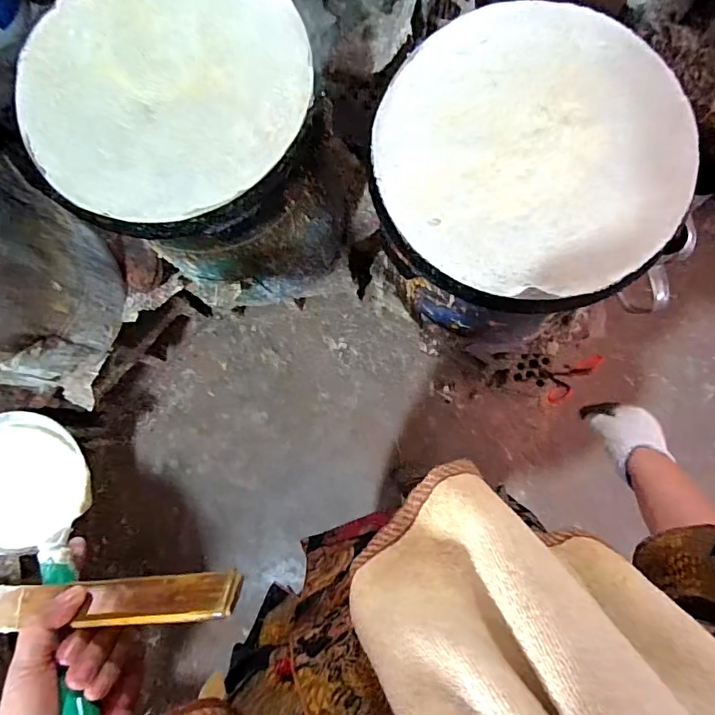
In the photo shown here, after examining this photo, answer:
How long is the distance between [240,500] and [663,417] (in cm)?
122.2

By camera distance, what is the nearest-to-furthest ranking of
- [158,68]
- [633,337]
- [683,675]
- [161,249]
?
[683,675] → [158,68] → [161,249] → [633,337]

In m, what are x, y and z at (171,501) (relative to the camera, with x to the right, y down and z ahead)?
(-0.514, 0.403, 1.382)

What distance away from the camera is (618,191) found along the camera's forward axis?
0.560 metres

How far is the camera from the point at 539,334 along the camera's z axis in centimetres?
101.7

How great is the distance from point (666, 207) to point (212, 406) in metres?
1.215

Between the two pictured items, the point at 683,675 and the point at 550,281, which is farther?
the point at 550,281

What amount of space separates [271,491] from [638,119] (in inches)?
47.49

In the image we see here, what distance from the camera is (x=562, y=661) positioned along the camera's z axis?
0.160m

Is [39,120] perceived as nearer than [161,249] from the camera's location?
Yes

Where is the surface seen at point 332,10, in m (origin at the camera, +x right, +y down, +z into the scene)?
(-0.039, -0.583, 0.842)

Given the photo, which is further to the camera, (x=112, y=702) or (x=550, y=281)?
(x=550, y=281)

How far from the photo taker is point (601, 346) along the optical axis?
4.600ft

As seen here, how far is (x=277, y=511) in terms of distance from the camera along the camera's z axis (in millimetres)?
1388

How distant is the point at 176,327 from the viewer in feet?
4.683

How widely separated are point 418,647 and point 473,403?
1.244 meters

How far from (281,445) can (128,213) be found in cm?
90.3

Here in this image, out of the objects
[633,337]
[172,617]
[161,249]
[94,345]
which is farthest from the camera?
[633,337]

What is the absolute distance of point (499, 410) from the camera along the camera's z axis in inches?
54.25

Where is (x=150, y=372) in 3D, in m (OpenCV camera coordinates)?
(-0.576, 0.044, 1.407)

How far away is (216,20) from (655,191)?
572mm

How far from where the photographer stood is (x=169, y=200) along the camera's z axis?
61.4cm

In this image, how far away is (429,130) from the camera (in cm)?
59.8
